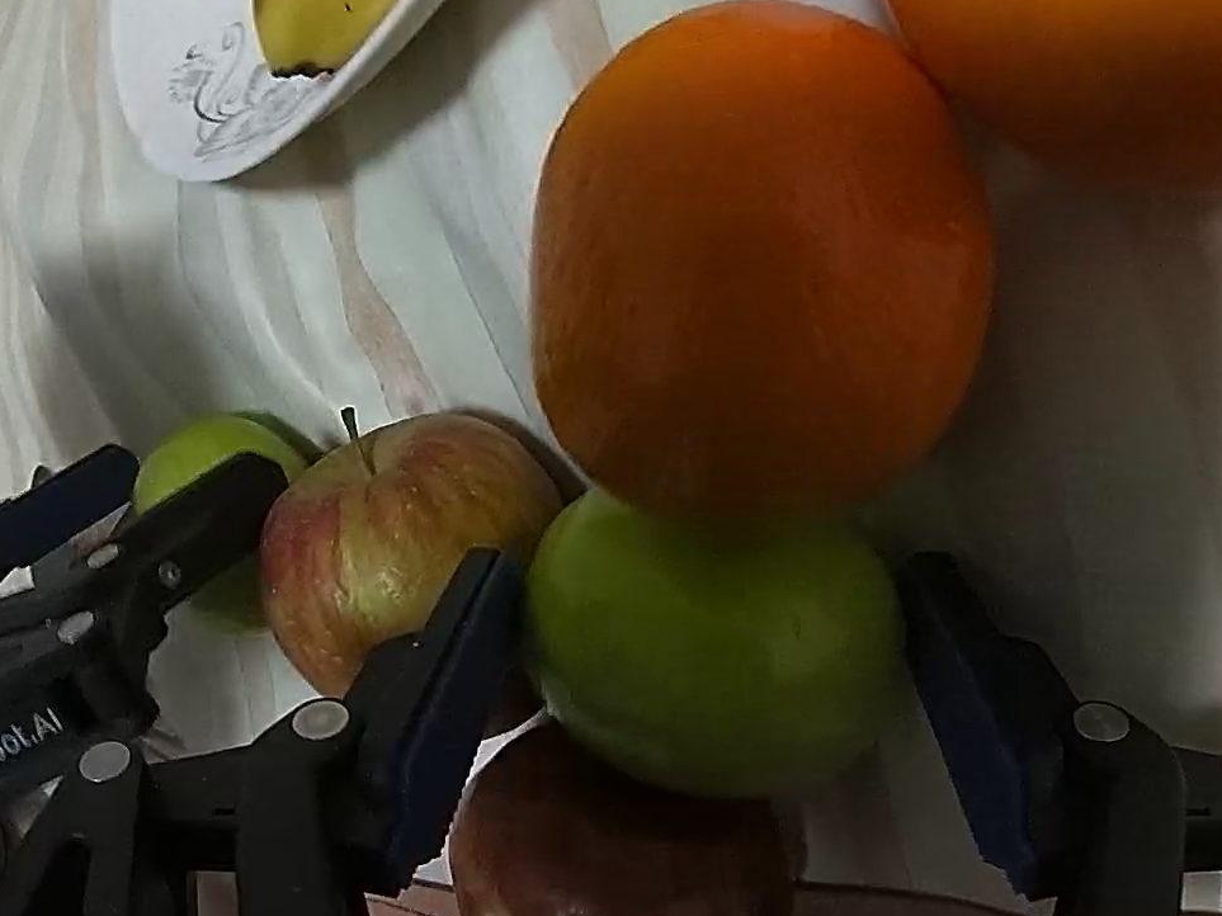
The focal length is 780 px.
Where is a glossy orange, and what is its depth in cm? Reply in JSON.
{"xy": [762, 227], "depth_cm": 6.9}
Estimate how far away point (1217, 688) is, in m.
0.089
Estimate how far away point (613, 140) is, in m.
0.075
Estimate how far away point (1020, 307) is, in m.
0.094
